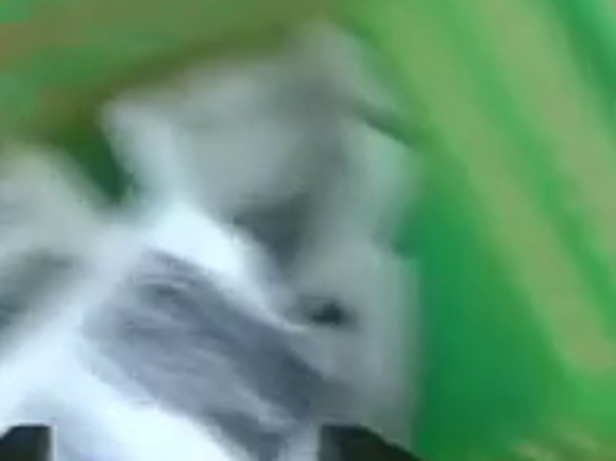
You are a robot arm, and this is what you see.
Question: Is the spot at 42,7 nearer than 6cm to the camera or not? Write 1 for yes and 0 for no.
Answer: 0

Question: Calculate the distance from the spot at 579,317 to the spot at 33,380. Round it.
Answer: Approximately 9cm.

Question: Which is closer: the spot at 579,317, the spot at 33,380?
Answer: The spot at 33,380.

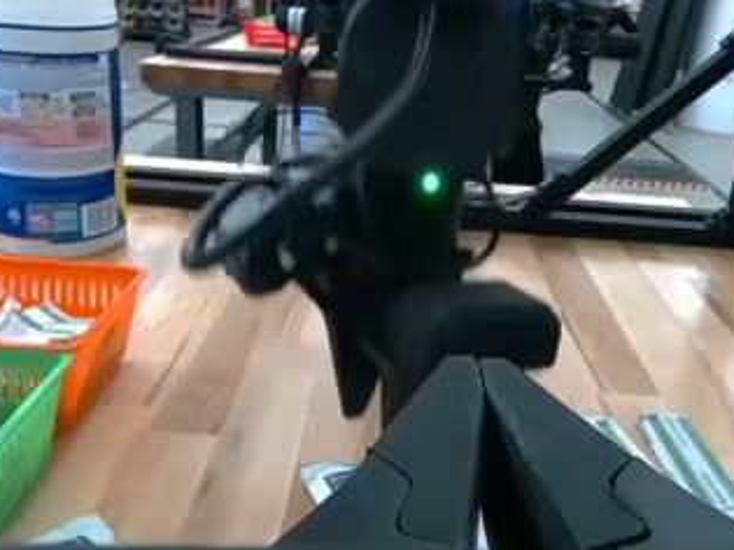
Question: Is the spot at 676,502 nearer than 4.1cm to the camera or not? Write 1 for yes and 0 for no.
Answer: 0

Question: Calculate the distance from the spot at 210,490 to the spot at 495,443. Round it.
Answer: Approximately 31cm.

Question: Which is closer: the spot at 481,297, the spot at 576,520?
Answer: The spot at 576,520.

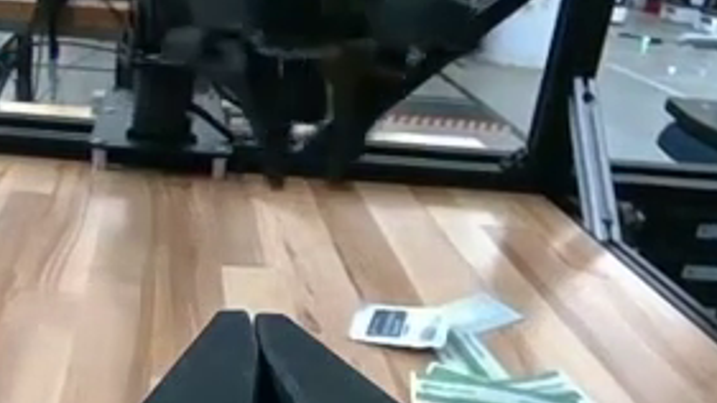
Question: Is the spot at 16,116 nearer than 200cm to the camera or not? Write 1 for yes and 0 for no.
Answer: 1

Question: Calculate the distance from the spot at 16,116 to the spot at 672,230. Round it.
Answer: Approximately 63cm.

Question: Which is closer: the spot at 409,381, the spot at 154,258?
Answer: The spot at 409,381.

